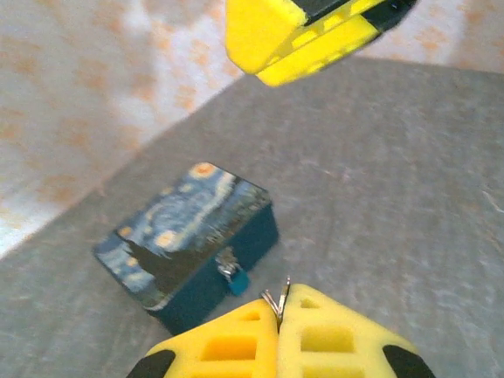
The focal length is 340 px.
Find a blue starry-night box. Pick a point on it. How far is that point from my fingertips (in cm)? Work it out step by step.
Where the fingertips would meet: at (279, 307), depth ≈ 9.4 cm
Blue starry-night box: at (185, 253), depth ≈ 34.8 cm
Ahead = object depth − fingertip depth = 34.8 − 9.4 = 25.4 cm
Right of the fingertips ≈ -9.2 cm
Down from the fingertips ≈ 3.9 cm
Distance = √(ahead² + right² + down²) = √(25.4² + (-9.2)² + 3.9²) = 27.3 cm
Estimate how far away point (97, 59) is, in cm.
53.7
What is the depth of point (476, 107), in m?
0.555
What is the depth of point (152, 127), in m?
0.650
